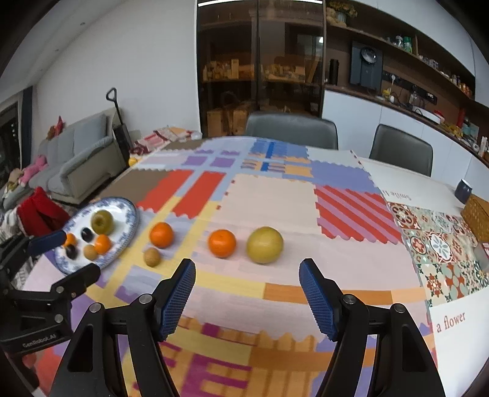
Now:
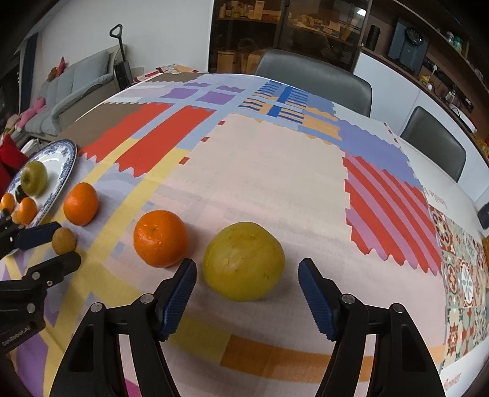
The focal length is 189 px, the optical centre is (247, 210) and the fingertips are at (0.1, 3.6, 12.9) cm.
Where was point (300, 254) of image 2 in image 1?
[293, 244]
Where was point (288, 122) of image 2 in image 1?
[275, 173]
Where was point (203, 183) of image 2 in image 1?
[234, 219]
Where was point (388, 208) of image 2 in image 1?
[348, 212]
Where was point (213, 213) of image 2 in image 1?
[243, 232]
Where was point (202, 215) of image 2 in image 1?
[238, 233]
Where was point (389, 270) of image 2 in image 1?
[352, 244]
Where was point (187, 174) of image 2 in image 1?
[223, 215]
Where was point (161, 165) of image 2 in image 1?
[205, 211]
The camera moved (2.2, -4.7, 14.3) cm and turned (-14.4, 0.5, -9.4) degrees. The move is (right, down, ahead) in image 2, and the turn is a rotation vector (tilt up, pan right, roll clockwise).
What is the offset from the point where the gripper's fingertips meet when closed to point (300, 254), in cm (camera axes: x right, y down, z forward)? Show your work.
Same point in image 1: (293, 244)
Lens distortion: small
Corrected for the turn = (293, 244) rotated by (14.4, -0.5, 9.4) degrees = (288, 203)
Parallax in y = 203 − 254 = -51 px
Pixels from centre = 203 − 210 = -7 px
Depth = (focal length × move down − pixels from centre × move ahead) / parallax = (189 × (-4.7) − (-7) × 14.3) / (-51) = (-888.3 − (-100.1)) / (-51) = -788.2 / (-51) = 15.5 cm
Right of the camera ≈ 4.6 cm
Down from the camera ≈ 3.8 cm
From the fingertips = (right, down, depth) − fingertips = (4.6, 3.8, 15.5) − (0.1, 3.6, 12.9) = (4.5, 0.2, 2.6) cm
Between the fingers? no
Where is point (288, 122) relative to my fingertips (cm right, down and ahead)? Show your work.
Same point in image 1: (275, 173)
Lens distortion: small
Corrected for the turn = (275, 173) rotated by (14.4, -0.5, 9.4) degrees = (286, 126)
Parallax in y = 126 − 122 = 4 px, too small to triangulate
Depth ≈ 28.5 cm
Right of the camera ≈ 6.8 cm
Down from the camera ≈ -14.7 cm
From the fingertips = (right, down, depth) − fingertips = (6.8, -14.7, 28.5) − (0.1, 3.6, 12.9) = (6.7, -18.3, 15.6) cm
Between the fingers? no
